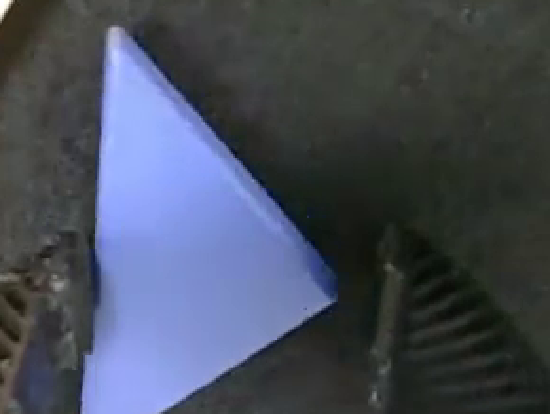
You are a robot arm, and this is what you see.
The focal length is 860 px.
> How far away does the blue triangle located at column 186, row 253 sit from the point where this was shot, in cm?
12.3 cm
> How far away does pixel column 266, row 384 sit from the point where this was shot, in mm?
140 mm
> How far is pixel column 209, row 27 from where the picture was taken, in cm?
11.2 cm
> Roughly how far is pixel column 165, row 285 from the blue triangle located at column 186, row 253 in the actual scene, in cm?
0.6 cm
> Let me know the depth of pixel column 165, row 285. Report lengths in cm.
12.5 cm
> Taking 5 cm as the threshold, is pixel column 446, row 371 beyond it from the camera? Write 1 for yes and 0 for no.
1
